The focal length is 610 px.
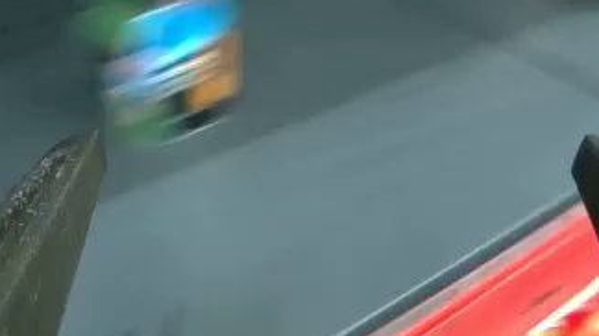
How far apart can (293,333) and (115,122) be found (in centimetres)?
14.8

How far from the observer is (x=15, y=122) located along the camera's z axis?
293mm

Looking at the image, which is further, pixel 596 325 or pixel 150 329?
pixel 596 325

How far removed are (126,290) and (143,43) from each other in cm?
12.0

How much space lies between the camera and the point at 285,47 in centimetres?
35.9

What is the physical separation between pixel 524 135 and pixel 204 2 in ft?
0.542

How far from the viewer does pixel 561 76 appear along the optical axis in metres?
0.341

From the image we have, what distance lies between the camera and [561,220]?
0.253 meters

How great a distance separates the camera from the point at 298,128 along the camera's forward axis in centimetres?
29.4

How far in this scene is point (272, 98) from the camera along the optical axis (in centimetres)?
31.4

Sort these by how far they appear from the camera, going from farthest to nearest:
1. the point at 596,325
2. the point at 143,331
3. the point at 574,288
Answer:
the point at 596,325
the point at 574,288
the point at 143,331

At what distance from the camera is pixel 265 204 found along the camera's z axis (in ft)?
0.827

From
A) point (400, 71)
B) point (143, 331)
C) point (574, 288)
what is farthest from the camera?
point (400, 71)

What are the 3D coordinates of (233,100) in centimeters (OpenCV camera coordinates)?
(-3.4, -3.4, 31.1)

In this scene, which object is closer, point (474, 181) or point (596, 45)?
point (474, 181)

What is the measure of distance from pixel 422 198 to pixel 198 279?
0.101m

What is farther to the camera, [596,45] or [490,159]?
[596,45]

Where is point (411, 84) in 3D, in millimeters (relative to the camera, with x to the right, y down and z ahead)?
(60, -45, 331)

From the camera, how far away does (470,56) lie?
35.7 cm

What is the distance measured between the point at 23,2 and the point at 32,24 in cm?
1.5

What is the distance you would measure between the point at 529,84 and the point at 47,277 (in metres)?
0.298

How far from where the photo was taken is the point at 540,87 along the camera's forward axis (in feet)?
1.090

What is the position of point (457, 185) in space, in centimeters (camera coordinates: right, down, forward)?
(6.9, 0.8, 26.6)
